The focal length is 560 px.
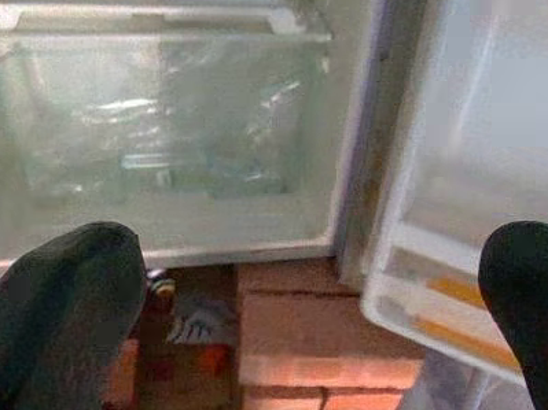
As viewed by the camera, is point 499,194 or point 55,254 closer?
point 55,254

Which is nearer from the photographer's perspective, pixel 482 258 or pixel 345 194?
pixel 482 258

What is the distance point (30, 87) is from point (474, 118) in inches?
18.31

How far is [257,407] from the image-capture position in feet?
2.157

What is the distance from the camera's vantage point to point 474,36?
398mm

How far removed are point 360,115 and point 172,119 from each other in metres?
0.223

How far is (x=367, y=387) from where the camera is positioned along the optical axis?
0.657 meters

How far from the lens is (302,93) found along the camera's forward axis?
63.5 centimetres

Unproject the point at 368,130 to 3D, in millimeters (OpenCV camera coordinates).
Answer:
(90, -70, 531)

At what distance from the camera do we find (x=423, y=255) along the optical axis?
0.477m

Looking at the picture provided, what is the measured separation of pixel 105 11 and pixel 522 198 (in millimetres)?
423

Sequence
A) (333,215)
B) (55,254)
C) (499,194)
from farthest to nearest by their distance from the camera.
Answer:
(333,215) → (499,194) → (55,254)

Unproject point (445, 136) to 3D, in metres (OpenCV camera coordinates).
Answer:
(0.149, -0.059, 0.486)

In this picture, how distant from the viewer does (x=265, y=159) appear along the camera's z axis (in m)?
0.692

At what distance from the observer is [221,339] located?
829 millimetres

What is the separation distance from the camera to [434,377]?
0.822 m

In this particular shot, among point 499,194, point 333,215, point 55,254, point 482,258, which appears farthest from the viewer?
point 333,215

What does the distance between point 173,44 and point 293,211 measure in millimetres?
252

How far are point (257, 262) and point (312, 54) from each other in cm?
26.2

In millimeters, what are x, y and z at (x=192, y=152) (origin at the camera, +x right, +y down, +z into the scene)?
(-97, -62, 674)

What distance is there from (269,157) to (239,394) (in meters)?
0.288

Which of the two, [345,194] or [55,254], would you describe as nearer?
[55,254]

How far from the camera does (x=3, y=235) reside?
2.057 feet
